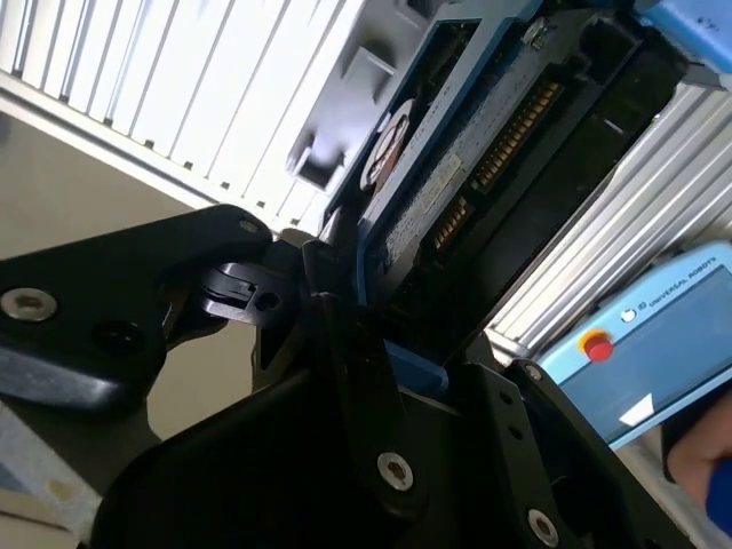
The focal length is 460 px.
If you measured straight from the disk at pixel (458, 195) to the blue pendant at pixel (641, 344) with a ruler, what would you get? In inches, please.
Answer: 21.3in
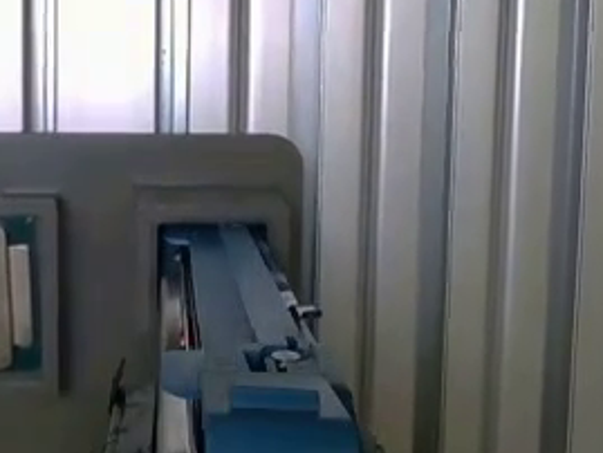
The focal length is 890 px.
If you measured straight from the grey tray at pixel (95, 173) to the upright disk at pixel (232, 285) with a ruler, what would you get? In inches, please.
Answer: 3.2in
